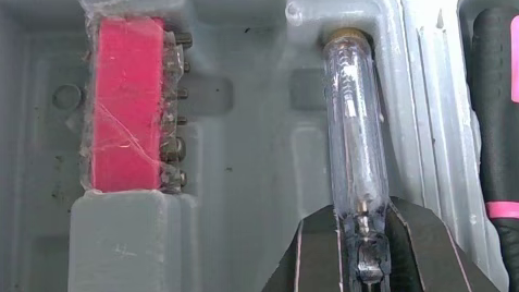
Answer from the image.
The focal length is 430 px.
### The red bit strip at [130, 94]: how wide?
Best guess: 16 mm.

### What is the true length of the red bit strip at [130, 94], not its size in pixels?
44 mm or so.

